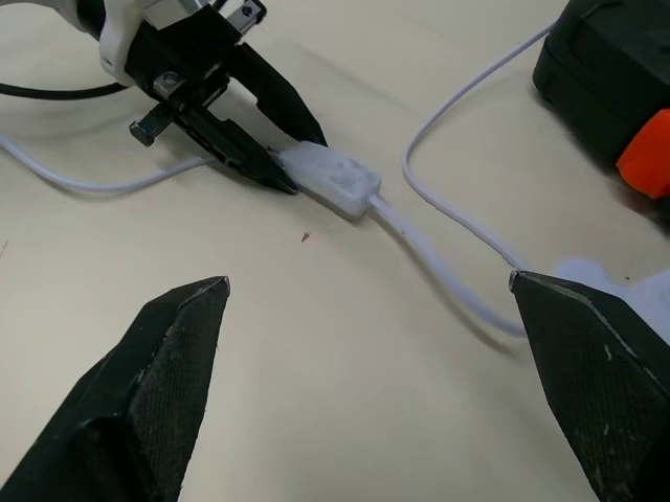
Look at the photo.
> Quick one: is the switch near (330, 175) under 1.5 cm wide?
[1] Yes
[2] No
[2]
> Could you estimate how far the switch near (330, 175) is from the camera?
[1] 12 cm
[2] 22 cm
[2]
